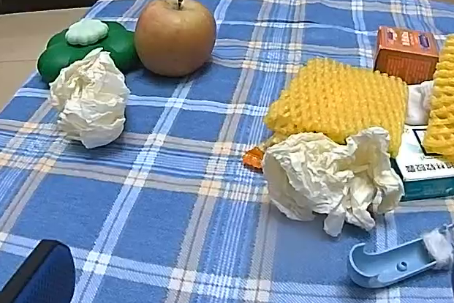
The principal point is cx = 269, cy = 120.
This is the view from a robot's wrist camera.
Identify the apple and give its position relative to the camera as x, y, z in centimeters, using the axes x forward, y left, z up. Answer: (34.1, 7.0, 6.7)
